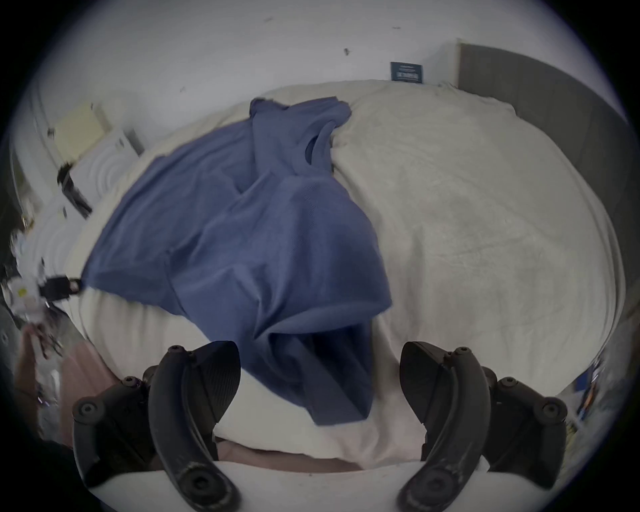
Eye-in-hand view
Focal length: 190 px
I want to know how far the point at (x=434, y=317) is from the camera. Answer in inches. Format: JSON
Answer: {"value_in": 4.4}
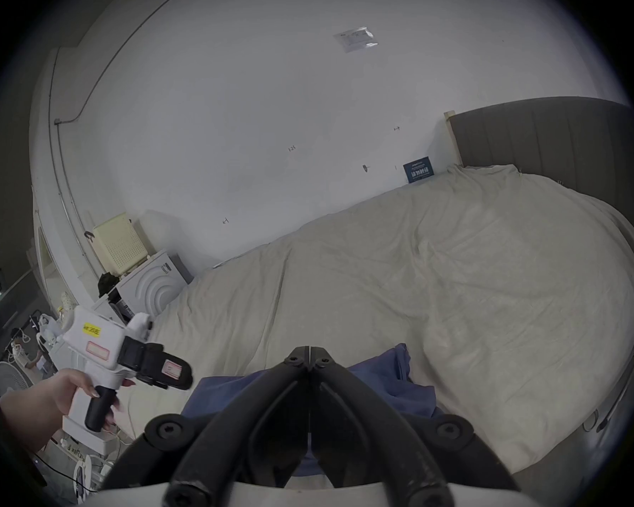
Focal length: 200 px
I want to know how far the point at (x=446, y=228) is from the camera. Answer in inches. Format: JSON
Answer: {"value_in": 18.8}
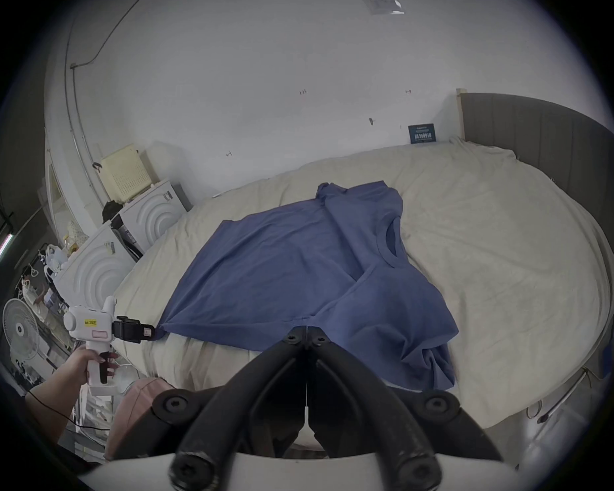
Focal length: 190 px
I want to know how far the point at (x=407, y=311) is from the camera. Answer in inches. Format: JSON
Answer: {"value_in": 8.3}
